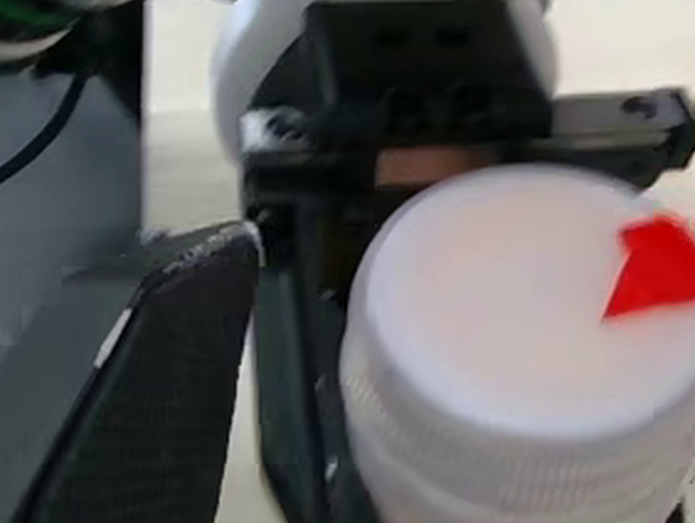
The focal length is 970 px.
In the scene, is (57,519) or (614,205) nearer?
(57,519)

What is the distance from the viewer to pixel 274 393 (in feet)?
0.439

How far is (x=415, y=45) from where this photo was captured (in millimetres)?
152

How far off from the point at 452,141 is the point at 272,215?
0.096 feet

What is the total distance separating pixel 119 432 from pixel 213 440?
1.9 centimetres

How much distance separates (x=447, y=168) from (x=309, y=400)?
41 millimetres

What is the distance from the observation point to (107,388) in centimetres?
6.9

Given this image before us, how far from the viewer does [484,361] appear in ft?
0.294

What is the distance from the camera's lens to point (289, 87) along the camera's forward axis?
6.27 inches

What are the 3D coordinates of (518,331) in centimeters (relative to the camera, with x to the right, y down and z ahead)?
(1.6, 0.7, 9.2)

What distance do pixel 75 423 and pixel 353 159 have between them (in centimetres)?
8.3

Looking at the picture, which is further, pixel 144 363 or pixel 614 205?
pixel 614 205

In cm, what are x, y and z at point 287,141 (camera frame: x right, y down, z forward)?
(-0.9, -1.8, 14.4)

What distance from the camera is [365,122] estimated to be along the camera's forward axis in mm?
142

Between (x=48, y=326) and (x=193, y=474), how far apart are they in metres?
0.018

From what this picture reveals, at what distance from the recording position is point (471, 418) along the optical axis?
0.285 feet

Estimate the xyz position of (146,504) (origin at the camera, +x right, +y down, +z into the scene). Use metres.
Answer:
(-0.014, 0.017, 0.075)

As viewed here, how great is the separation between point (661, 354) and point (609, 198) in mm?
21

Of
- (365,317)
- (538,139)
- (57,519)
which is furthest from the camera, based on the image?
(538,139)

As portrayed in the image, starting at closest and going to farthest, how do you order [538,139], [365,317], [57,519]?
[57,519] < [365,317] < [538,139]

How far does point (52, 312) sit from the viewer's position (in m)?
0.078

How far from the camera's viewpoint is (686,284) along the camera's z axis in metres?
0.094
